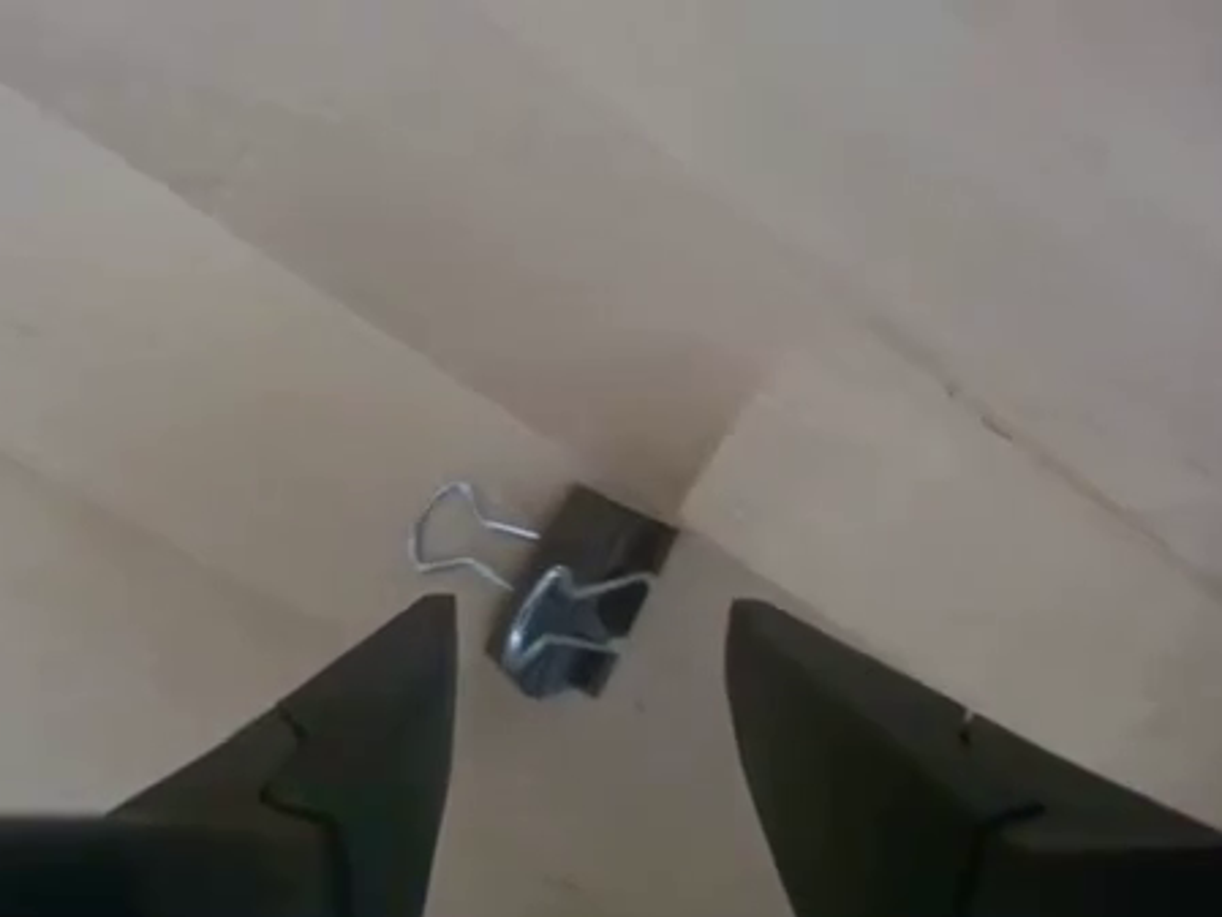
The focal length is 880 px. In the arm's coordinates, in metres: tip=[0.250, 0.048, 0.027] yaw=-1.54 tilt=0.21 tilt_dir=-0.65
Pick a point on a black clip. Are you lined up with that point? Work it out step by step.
Black clip: pixel (581, 589)
Going straight down, the gripper lands at: (547, 557)
Gap right in the image ≈ 0.006 m
Gap up in the image ≈ -0.005 m
Image right, in the arm's axes = (cos(yaw), sin(yaw)) = (cos(-1.54), sin(-1.54)) = (0.031, -1.000)
Image up, in the arm's axes = (-sin(yaw), cos(yaw)) = (1.000, 0.031)
Move = gap right × image right + gap up × image up = 0.006 × (0.031, -1.000) + (-0.005) × (1.000, 0.031) = (-0.005, -0.006) m
Goal = tip + move = (0.250, 0.048) + (-0.005, -0.006) = (0.245, 0.042) m
Distance to move = √((-0.005)² + (-0.006)²) = 0.008 m
Lined up (within 0.02 m)? 0.008 < 0.02, so yes
